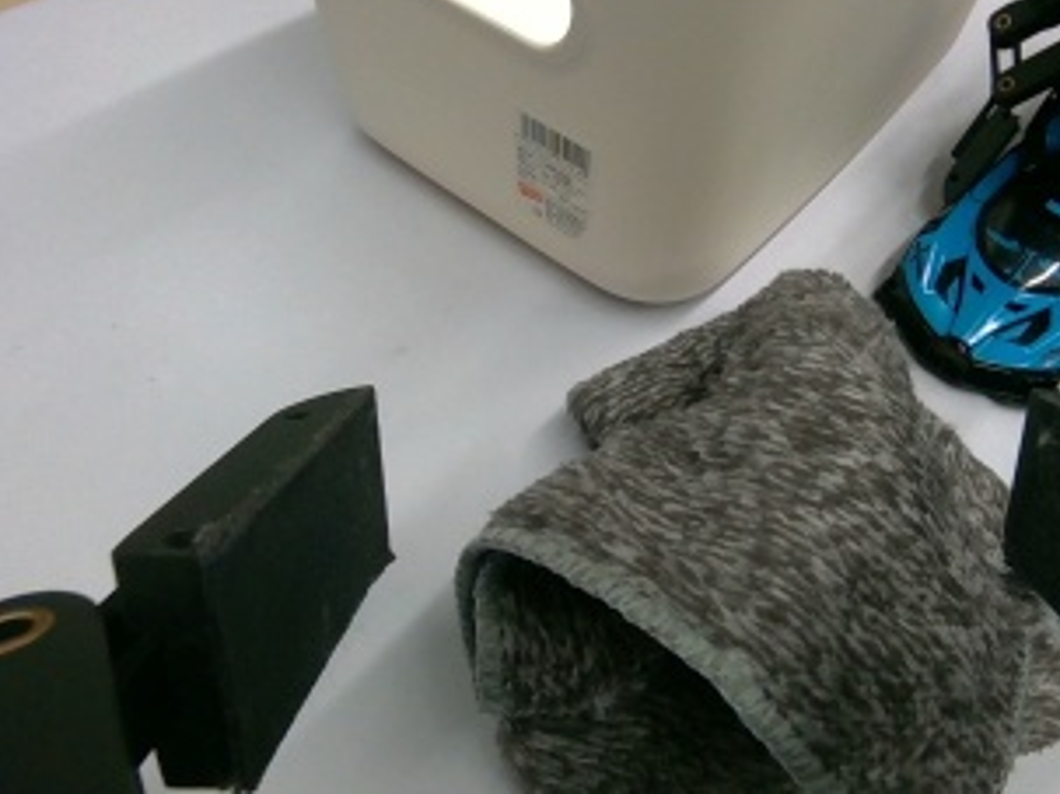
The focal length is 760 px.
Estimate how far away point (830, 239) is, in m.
0.288
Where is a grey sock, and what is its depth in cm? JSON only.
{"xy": [781, 547], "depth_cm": 12.3}
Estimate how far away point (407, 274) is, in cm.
25.7
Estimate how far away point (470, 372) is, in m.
0.237
